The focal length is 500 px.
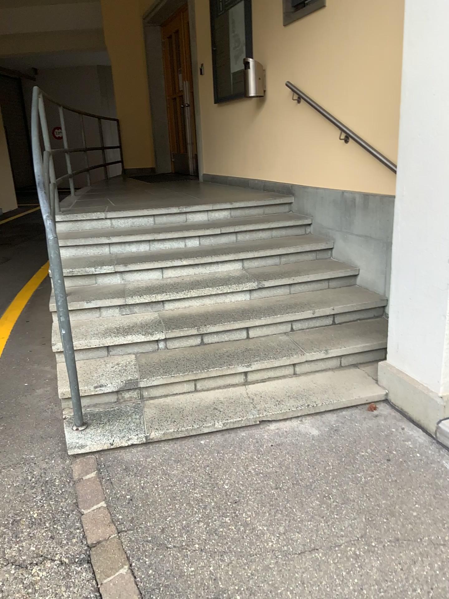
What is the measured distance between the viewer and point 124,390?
2.76 metres

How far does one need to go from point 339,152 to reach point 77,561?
10.1 feet

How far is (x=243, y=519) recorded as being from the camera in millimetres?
1985

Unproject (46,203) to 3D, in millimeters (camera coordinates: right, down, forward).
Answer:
(-868, -438, 2439)

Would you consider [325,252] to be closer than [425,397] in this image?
No

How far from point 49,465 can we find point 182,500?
0.72m

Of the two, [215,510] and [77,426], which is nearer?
[215,510]

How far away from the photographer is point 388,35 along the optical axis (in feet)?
9.92

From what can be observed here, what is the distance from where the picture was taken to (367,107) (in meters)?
3.28

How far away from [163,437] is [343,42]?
114 inches

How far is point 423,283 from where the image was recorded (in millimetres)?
2379

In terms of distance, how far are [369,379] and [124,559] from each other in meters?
1.67

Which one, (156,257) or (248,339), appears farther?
(156,257)

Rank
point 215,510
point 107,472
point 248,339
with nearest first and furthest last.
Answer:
1. point 215,510
2. point 107,472
3. point 248,339

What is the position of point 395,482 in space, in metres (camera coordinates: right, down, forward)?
(0.74, 0.82, 2.15)

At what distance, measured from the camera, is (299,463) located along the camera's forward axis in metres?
2.31

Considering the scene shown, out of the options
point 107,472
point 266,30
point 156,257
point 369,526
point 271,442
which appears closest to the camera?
point 369,526

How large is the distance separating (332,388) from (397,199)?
3.59ft

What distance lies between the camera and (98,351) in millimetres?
2975

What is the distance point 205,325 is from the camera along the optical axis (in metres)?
3.20

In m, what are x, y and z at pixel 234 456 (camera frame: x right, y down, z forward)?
(0.05, 0.78, 2.37)

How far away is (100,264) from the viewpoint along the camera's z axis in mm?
3580

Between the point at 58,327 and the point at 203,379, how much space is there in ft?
2.81
